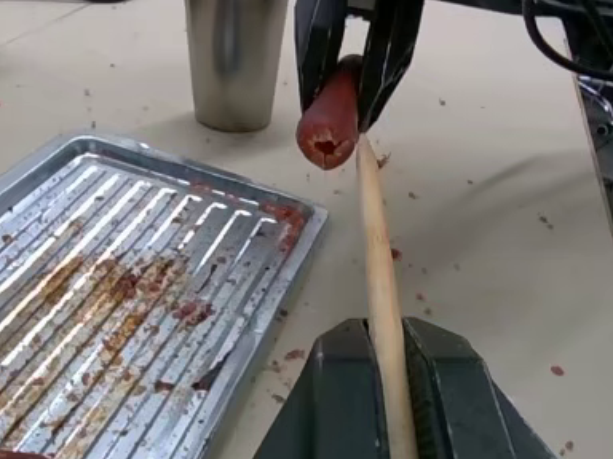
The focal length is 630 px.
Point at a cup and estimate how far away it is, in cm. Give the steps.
Location: (233, 42)
Endpoints: (186, 41), (280, 54)
Size in pixels = √((280 - 186)² + (54 - 41)²) = 95 px
Real size ≈ 5.3 cm
Distance = focal length · real size / size in pixels = 630 · 5.3 / 95 = 35.1 cm
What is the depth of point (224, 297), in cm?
25.1
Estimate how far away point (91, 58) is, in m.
0.441
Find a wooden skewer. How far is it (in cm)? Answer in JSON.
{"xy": [383, 332], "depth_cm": 9.0}
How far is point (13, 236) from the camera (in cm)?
26.1
